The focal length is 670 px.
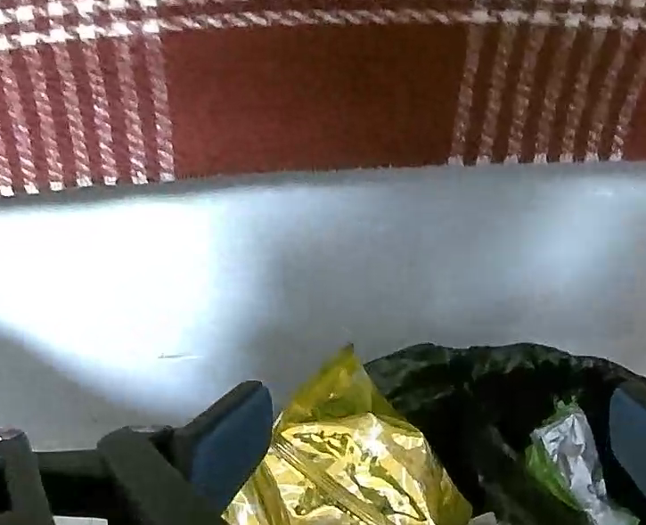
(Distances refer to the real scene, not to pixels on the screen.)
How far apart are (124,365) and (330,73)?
0.326m

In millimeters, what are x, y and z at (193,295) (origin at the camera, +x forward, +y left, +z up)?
(436, 86, -22)

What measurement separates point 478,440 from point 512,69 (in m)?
0.224

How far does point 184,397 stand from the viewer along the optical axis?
1.756 ft

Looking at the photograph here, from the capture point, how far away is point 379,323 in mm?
471

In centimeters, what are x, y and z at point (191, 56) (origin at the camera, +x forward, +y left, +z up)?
(24.8, 5.3, 7.9)

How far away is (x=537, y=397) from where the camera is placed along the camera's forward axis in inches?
15.28

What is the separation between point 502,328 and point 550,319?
0.038m

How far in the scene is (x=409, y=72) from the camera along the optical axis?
25.8cm

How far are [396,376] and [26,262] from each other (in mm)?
247

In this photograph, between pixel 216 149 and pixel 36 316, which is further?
pixel 36 316

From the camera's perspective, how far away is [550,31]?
0.244 meters

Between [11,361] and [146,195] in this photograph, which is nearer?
[146,195]

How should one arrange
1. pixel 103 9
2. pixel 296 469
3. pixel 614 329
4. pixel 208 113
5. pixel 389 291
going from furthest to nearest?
pixel 614 329 > pixel 389 291 > pixel 296 469 > pixel 208 113 > pixel 103 9

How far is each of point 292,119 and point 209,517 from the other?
0.708ft

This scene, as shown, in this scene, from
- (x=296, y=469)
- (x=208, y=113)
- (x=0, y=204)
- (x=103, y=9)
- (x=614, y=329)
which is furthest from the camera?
(x=614, y=329)

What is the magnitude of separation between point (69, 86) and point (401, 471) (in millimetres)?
242

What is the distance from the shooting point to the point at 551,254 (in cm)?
42.6

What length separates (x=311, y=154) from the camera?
11.31 inches

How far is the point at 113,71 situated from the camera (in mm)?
249

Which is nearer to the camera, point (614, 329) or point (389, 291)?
point (389, 291)

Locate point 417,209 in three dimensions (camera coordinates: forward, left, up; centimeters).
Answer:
(38.9, -5.5, 3.2)

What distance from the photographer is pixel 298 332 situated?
474 millimetres
